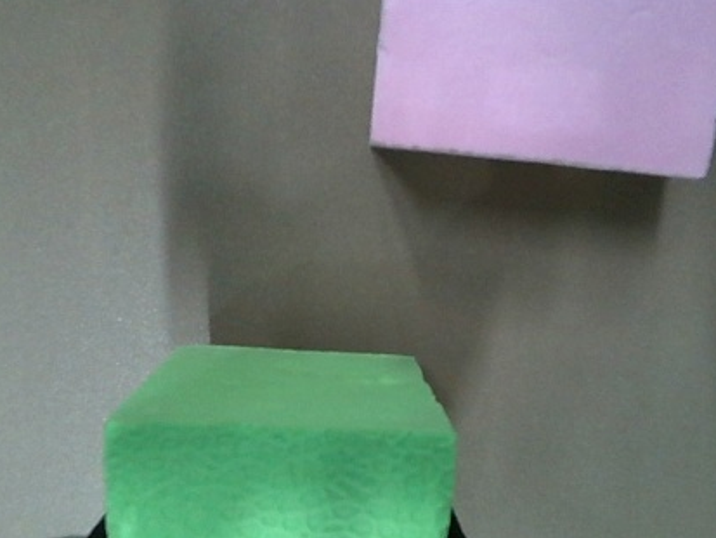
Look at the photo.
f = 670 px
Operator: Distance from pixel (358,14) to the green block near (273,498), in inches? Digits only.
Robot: 4.6
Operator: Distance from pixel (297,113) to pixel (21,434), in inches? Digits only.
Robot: 4.8
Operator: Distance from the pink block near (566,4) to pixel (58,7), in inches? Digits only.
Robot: 4.9
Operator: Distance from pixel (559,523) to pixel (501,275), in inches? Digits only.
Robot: 3.0
